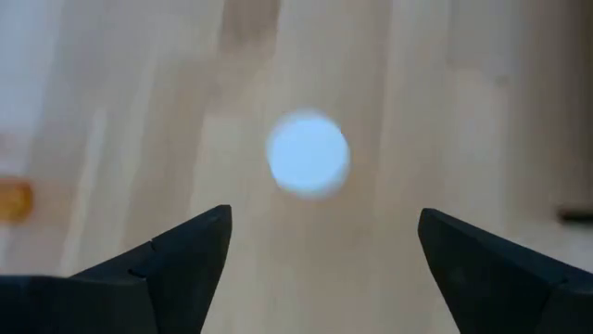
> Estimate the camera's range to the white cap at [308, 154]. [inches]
6.5 in or so.
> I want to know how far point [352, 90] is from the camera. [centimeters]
It's roughly 23.9 cm from the lens.
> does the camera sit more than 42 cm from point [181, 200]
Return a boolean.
false
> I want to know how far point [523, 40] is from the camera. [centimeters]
It's about 23.7 cm away.
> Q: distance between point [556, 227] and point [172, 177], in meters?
roughly 0.290 m
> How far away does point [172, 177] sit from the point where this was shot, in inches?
Its depth is about 9.3 in.
